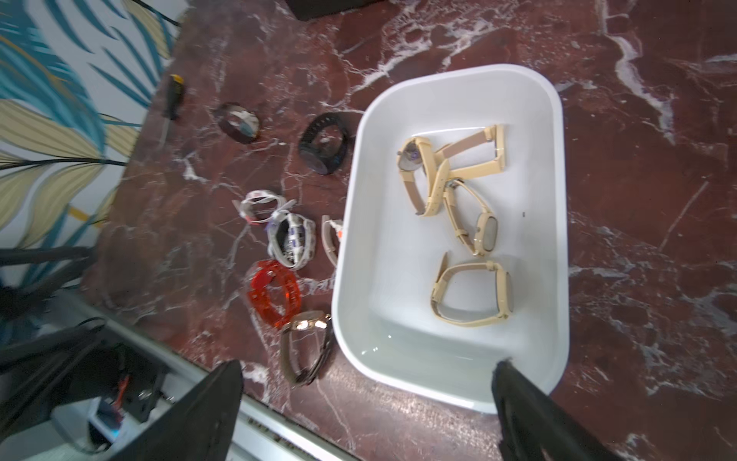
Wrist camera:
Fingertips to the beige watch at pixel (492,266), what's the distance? Right now, the beige watch at pixel (492,266) is 0.169m from the gripper tips.
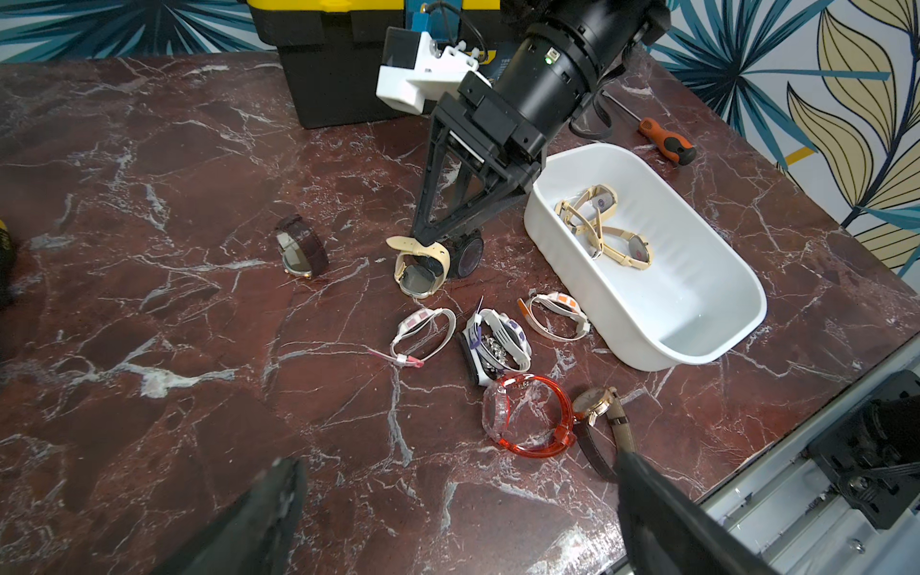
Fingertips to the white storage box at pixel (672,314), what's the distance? Right now, the white storage box is 0.361m from the gripper tips.
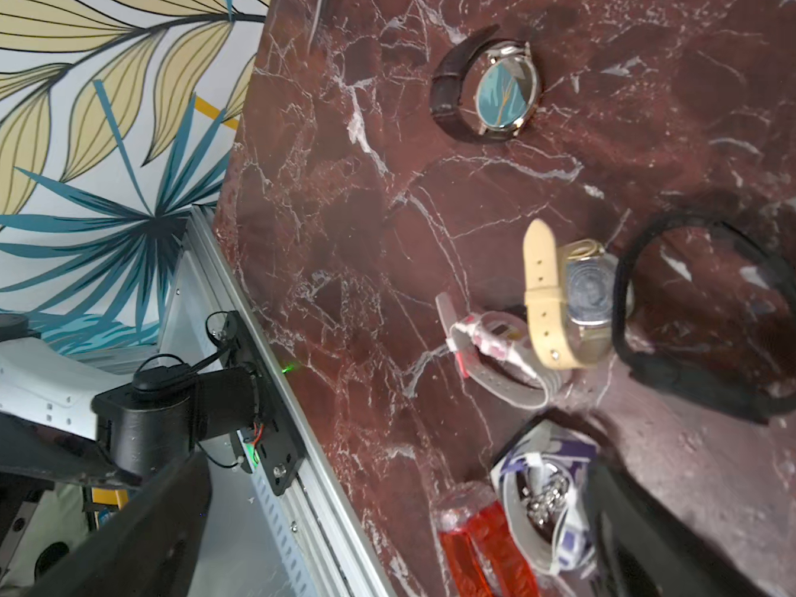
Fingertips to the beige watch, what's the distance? Right now, the beige watch is 0.095m from the gripper tips.
